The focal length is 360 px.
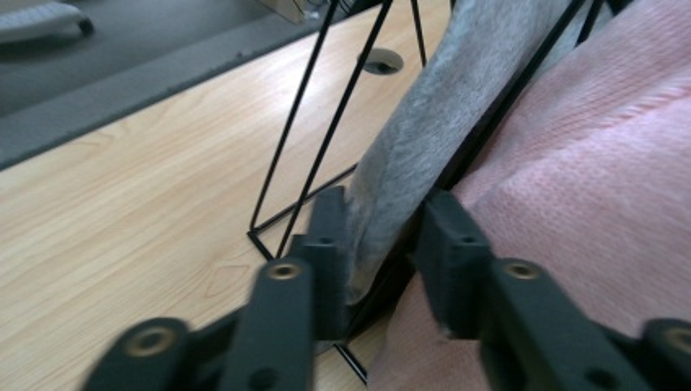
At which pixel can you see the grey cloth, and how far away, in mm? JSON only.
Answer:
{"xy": [457, 105], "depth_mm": 85}

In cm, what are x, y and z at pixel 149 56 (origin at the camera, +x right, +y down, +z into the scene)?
(-74.6, -52.9, 133.0)

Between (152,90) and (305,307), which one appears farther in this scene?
(152,90)

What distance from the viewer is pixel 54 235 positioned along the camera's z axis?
233 mm

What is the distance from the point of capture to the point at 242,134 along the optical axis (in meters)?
0.297

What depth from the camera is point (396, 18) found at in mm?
422

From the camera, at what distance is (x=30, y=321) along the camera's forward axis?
0.201m

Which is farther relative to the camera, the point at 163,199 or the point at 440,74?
the point at 163,199

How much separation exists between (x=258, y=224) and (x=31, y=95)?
1404mm

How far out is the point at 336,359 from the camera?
19.7 cm

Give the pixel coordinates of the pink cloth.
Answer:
[587,188]

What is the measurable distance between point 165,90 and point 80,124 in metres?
0.278

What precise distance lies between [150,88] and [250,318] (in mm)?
1394

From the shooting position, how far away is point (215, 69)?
1.304m

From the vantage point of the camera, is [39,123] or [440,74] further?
[39,123]

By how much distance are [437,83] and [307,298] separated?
0.054 meters

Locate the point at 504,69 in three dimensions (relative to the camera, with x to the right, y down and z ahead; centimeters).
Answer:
(4.7, -3.8, 10.6)

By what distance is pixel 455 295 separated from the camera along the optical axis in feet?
0.250

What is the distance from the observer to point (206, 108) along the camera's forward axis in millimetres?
314
